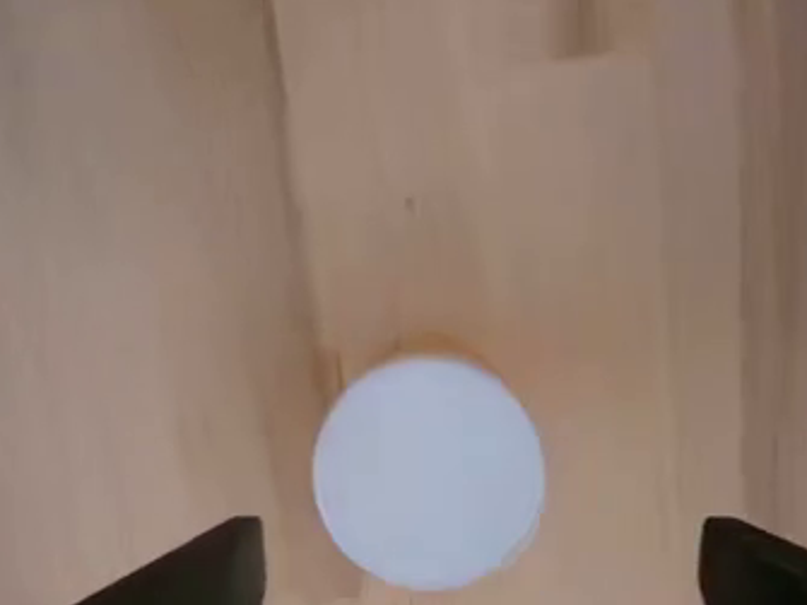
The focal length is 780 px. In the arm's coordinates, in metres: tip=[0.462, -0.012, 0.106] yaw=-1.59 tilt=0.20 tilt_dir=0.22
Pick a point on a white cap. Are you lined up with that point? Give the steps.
White cap: pixel (427, 463)
Spot straight below the gripper: (484, 474)
Gap right in the picture ≈ -0.011 m
Gap up in the picture ≈ 0.002 m
Picture right, in the arm's axes = (cos(yaw), sin(yaw)) = (cos(-1.59), sin(-1.59)) = (-0.019, -1.000)
Picture up, in the arm's axes = (-sin(yaw), cos(yaw)) = (1.000, -0.019)
Move = gap right * picture right + gap up * picture up = -0.011 * (-0.019, -1.000) + 0.002 * (1.000, -0.019) = (0.002, 0.011) m
Target = tip + move = (0.462, -0.012) + (0.002, 0.011) = (0.464, -0.001) m
Distance to move = sqrt(0.002^2 + 0.011^2) = 0.011 m
Lined up (within 0.02 m)? 0.011 < 0.02, so yes
